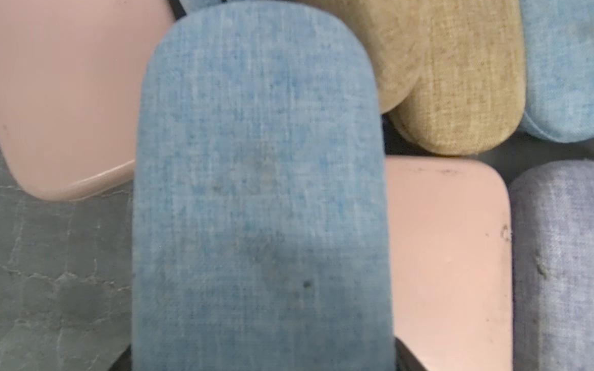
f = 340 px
Operator: Out of the spot at pixel (321, 84) and the spot at pixel (61, 345), which is closer in?
Robot: spot at pixel (321, 84)
Operator: Judge whether the spot at pixel (138, 165) lies more than 40 mm away from the camera. Write 1 for yes and 0 for no.
Robot: 1
Operator: Could you check which is nearer to the camera, the spot at pixel (285, 154) or the spot at pixel (532, 315)?
Robot: spot at pixel (285, 154)
Operator: I want to know how far the spot at pixel (369, 128) is from the camera. (in mm)
Robot: 83
Operator: Length of the straight line joining the spot at pixel (61, 345) and the spot at pixel (86, 220)? (in mm)
Robot: 47
Operator: The spot at pixel (86, 220) closer than 290 mm to the lens? Write 1 for yes and 0 for no.
Robot: 1
Operator: How much distance lies between the spot at pixel (138, 165) and the spot at pixel (369, 128), point to point? (in mm)
Robot: 55
